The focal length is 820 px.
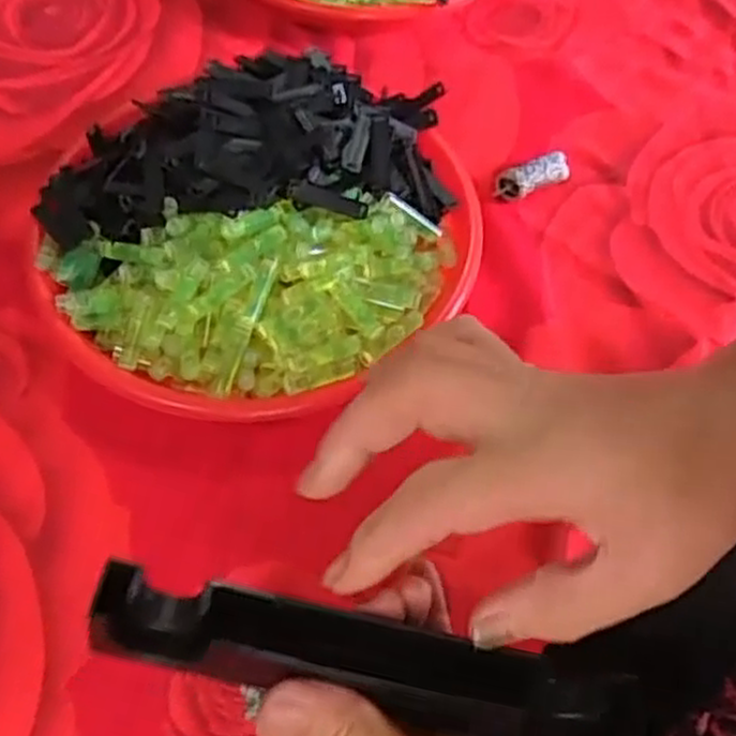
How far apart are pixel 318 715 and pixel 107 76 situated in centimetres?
47.9

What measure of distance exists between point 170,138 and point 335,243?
0.369 feet

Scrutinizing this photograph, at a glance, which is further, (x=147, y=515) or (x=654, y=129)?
(x=654, y=129)

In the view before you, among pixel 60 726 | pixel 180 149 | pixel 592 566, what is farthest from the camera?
pixel 180 149

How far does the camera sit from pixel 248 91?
472mm

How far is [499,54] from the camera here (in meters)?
0.60

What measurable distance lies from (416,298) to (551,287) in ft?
0.28

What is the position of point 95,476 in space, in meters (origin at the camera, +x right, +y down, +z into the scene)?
(-0.142, 0.057, 0.421)

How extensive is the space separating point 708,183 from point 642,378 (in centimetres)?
30.9

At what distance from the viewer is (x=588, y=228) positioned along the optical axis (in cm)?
51.3

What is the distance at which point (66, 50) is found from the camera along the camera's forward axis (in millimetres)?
589

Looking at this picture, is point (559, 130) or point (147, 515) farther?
point (559, 130)

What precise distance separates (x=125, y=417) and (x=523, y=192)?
0.28m

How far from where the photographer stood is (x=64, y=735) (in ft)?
1.17

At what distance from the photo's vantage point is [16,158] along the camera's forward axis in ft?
1.79

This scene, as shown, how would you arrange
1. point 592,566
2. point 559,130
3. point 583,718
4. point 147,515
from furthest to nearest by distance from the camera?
point 559,130, point 147,515, point 583,718, point 592,566

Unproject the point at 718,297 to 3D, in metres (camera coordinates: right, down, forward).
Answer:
(0.205, -0.041, 0.492)

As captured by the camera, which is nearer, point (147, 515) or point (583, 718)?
point (583, 718)

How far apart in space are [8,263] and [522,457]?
14.57 inches

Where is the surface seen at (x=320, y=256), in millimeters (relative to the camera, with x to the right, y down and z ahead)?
(-25, -59, 442)

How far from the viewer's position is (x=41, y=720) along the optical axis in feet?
1.17

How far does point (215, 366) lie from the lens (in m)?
0.43

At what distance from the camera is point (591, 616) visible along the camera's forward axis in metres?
0.26
